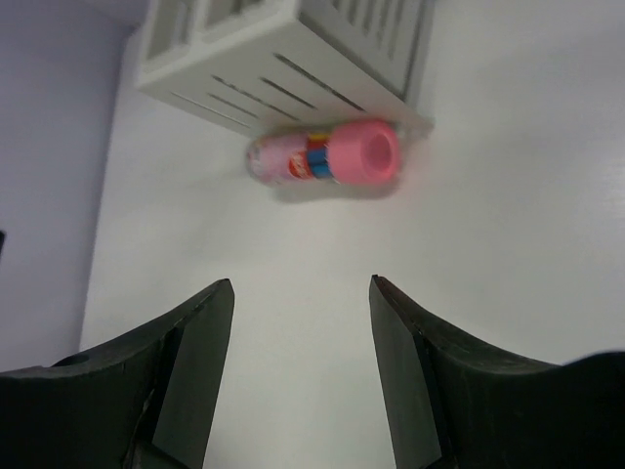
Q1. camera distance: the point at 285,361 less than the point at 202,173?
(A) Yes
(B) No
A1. A

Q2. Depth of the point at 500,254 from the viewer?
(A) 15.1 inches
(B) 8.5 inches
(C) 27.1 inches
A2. B

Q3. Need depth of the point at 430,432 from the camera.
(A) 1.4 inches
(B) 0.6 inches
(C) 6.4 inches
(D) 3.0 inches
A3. D

